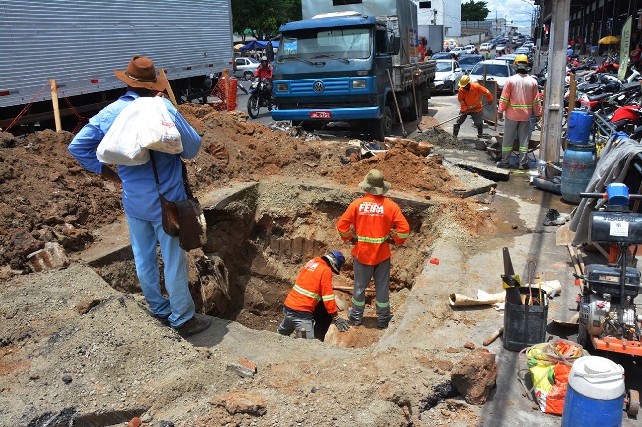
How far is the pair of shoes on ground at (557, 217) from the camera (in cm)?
649.2
